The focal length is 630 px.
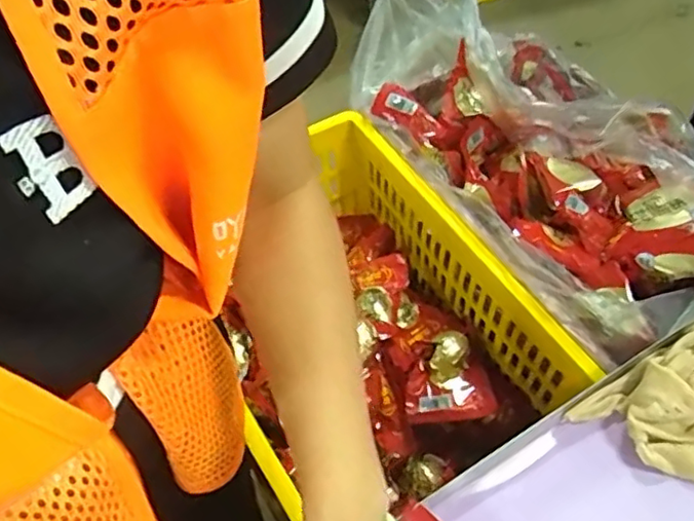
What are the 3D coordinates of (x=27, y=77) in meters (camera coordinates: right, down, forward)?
(-0.091, -0.053, 0.197)

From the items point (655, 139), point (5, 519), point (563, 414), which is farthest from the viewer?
point (655, 139)

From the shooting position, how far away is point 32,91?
199 millimetres

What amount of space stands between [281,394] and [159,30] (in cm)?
21.9

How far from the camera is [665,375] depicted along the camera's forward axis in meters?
0.495

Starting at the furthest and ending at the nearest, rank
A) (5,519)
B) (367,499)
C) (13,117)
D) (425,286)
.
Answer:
(425,286), (367,499), (5,519), (13,117)

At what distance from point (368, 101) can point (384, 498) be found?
1.734ft

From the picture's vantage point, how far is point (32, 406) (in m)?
0.210

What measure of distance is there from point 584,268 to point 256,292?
391 mm

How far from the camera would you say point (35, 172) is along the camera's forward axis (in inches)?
8.58

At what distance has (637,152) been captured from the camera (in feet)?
2.283

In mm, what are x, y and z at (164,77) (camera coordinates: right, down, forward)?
(-63, -65, 237)

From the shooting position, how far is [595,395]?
0.518m

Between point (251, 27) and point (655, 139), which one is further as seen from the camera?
point (655, 139)

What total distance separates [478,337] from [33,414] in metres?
0.592

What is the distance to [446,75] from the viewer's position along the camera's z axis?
2.664 ft

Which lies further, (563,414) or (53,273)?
(563,414)

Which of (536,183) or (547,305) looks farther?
(536,183)

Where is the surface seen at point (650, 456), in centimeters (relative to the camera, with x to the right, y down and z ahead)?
(24.8, 16.1, 48.9)

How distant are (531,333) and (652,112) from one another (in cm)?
30.8

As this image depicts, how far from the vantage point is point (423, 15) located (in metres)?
0.767

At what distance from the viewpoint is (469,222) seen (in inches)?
26.66

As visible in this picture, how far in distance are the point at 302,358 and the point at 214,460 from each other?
0.134 meters
